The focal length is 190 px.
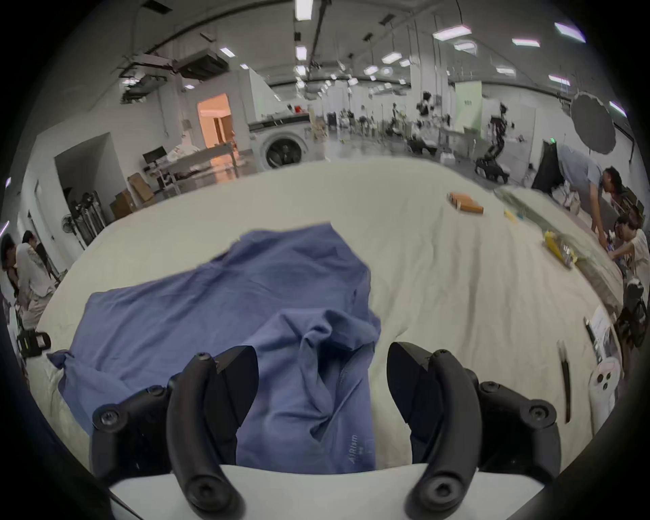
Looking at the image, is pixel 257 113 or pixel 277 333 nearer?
pixel 277 333

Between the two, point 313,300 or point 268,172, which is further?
point 268,172

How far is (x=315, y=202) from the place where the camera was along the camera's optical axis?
1.429 feet

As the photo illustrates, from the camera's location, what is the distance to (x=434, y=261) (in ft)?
0.844

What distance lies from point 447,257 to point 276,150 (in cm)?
188.4

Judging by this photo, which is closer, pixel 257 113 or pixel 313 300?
pixel 313 300

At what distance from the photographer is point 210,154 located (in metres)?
1.453

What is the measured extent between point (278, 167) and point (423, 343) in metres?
1.991

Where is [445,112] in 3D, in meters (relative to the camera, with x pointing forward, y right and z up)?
(4.268, 3.989, 4.911)

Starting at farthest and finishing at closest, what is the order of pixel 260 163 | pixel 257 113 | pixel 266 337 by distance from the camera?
pixel 257 113 > pixel 260 163 > pixel 266 337

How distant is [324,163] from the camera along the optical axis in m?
0.738

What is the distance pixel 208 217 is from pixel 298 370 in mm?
471

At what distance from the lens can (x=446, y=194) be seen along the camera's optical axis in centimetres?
45.1

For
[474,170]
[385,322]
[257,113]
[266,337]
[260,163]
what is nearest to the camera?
[266,337]

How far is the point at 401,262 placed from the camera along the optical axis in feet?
0.858

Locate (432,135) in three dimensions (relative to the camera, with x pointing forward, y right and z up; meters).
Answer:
(3.642, 2.675, 3.097)

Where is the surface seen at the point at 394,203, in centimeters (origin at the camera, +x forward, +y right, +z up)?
(40.6, 15.8, 12.8)

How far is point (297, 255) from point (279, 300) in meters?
0.067

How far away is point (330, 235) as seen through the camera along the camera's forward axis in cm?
27.7

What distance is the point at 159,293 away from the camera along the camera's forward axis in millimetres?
236

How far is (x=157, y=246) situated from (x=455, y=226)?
699 millimetres

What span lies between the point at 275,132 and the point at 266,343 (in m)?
1.842

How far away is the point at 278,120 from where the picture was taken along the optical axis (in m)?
1.406
